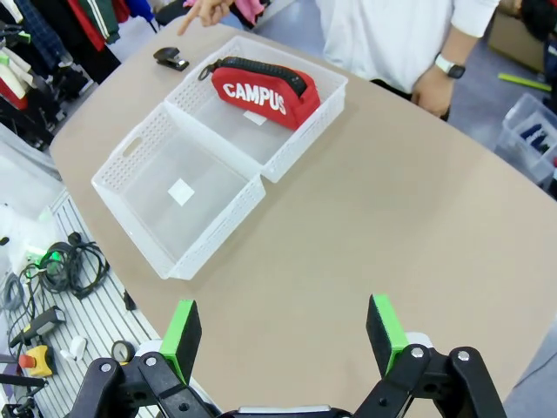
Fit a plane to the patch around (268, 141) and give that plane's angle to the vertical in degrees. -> 89
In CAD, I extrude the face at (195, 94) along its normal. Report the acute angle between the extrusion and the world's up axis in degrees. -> 78
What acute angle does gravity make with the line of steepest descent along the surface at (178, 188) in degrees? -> 90
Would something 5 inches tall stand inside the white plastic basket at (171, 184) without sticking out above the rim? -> No
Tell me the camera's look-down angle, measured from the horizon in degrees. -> 63
